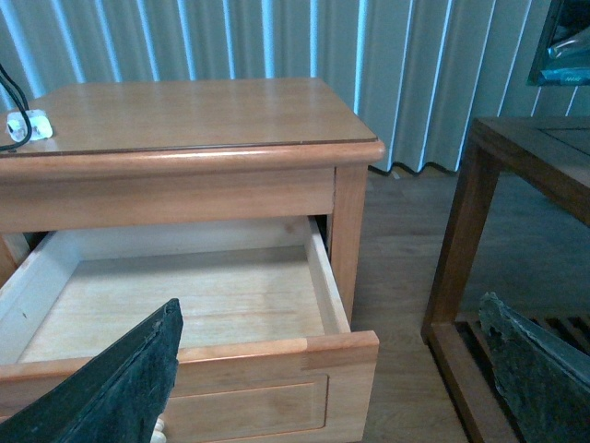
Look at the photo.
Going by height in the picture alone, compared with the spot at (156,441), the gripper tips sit higher.
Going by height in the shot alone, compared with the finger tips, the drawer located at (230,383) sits lower.
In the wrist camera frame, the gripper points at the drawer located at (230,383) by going down.
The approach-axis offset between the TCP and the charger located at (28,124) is 304 mm.
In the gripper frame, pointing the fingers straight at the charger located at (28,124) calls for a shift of 288 mm left and 28 mm down.
